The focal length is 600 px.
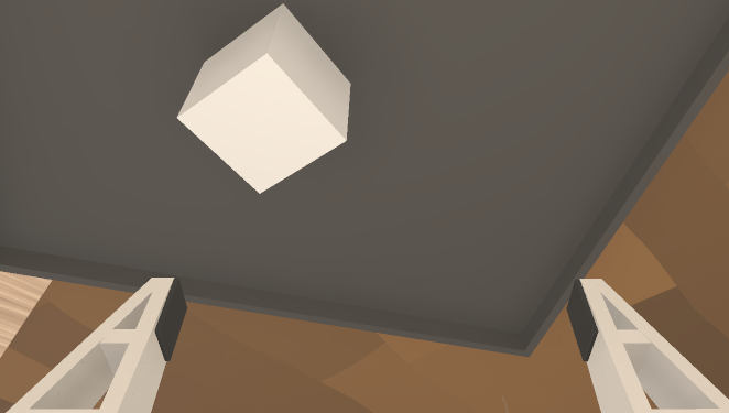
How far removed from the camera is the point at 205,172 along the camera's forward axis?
231 mm

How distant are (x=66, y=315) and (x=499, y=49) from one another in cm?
23.5

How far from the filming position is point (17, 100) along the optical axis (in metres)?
0.212

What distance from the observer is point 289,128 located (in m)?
0.176

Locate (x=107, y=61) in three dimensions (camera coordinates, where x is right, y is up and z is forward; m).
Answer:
(-0.086, 0.049, 0.201)

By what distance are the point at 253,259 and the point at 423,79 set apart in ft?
0.365

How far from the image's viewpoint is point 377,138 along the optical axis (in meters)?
0.219

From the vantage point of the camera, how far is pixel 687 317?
11.34 inches

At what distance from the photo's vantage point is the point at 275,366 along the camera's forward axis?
1.042ft

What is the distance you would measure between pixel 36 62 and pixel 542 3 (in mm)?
167

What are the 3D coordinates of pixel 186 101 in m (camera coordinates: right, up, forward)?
(-0.053, 0.031, 0.179)

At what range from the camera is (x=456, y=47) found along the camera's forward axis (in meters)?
0.195

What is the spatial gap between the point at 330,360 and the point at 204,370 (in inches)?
2.65

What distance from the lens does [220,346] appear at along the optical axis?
12.09 inches
